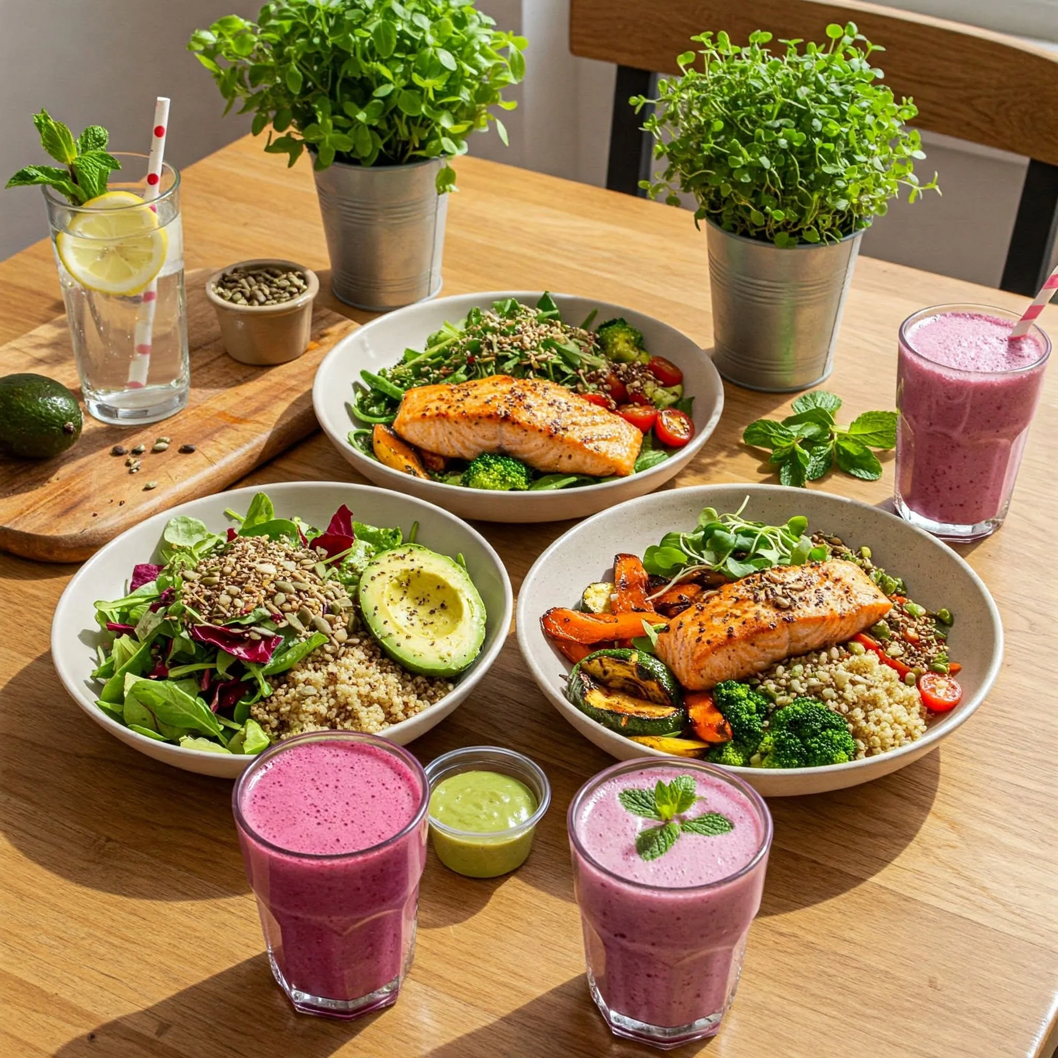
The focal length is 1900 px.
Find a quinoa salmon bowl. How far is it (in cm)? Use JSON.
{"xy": [759, 633], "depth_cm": 92.0}
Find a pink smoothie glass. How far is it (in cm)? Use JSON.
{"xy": [335, 865], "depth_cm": 75.6}
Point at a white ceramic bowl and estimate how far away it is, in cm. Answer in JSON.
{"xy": [769, 506], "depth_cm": 103.1}
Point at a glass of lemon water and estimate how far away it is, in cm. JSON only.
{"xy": [126, 294], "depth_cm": 108.4}
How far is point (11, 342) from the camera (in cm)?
121.4
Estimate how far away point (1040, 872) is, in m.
0.863
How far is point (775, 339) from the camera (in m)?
1.161
